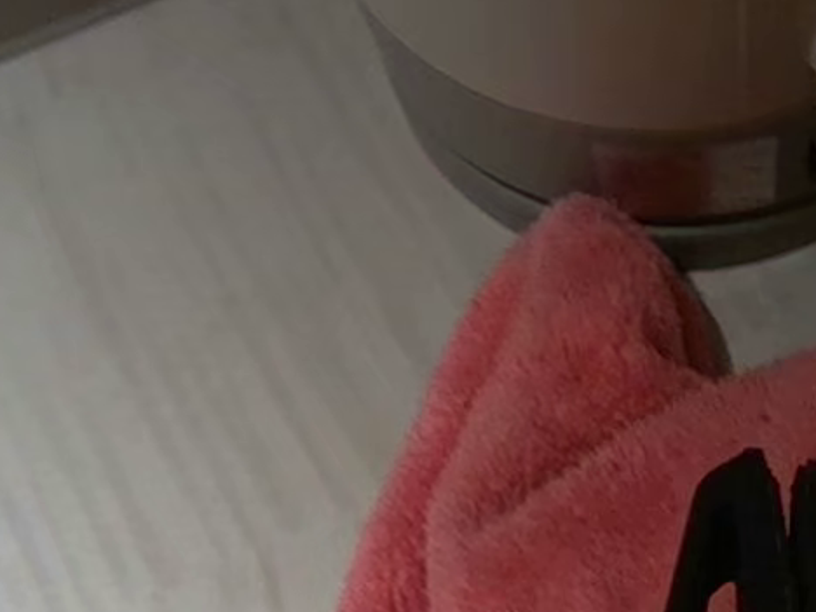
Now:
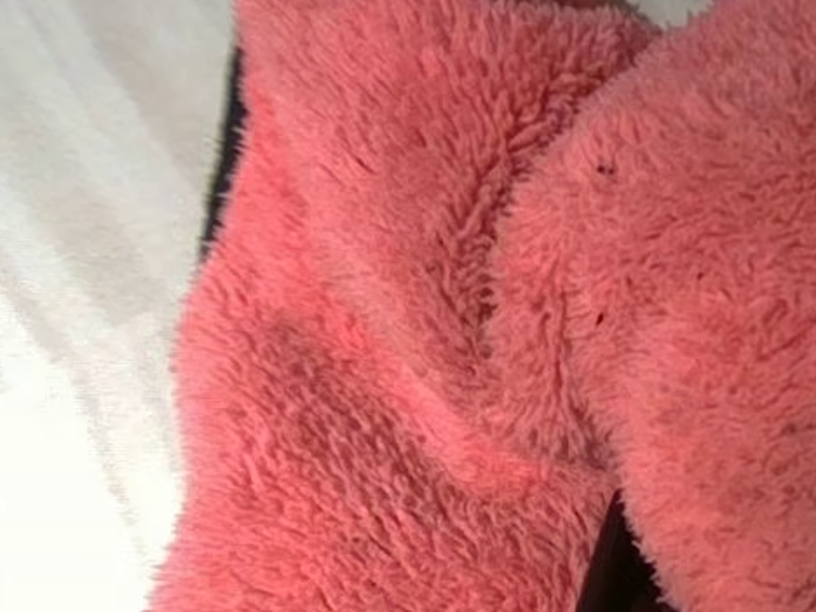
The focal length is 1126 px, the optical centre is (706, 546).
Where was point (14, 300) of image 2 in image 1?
[307, 472]
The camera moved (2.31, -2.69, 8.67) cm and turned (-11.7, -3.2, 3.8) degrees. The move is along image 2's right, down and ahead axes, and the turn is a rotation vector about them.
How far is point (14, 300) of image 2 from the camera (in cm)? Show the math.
Same point in image 1: (307, 472)
Lens distortion: small
Without the rotation = (307, 472) rotated by (11.7, 3.2, -3.8) degrees = (353, 264)
Disparity in x = 353 − 14 = 339 px
Pixels from centre = 353 − 706 = -353 px
Depth = (focal length × move right − pixels from centre × move ahead) / disparity = (1126 × 2.31 − (-353) × 8.67) / 339 = (2601.06 − (-3060.51)) / 339 = 5661.57 / 339 = 16.7 cm
